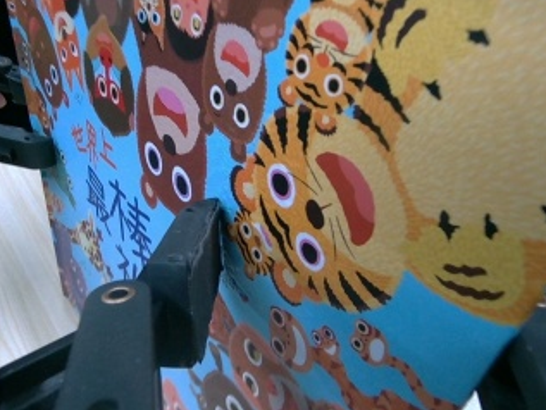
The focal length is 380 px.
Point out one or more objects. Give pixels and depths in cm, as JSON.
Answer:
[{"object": "book", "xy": [384, 171], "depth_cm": 5.8}]

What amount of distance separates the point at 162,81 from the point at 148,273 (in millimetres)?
54

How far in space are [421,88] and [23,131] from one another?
0.724 feet

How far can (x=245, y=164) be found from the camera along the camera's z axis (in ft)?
0.269

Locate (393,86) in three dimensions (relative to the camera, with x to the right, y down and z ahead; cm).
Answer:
(1.7, -1.7, 5.4)

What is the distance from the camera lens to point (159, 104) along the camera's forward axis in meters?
0.102

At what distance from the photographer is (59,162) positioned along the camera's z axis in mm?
212

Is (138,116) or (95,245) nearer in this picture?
(138,116)

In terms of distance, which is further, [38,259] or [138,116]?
[38,259]

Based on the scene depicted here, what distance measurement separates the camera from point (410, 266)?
0.197 feet

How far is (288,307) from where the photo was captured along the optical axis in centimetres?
8.7

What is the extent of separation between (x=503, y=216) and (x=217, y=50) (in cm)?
6.1

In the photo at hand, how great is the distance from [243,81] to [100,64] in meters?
0.086

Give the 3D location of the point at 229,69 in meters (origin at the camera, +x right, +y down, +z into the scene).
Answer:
(-0.009, -0.028, 0.078)

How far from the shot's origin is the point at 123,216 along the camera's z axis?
0.534 feet

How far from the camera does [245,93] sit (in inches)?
3.00

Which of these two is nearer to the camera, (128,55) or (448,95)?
(448,95)

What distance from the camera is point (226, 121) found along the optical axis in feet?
0.271
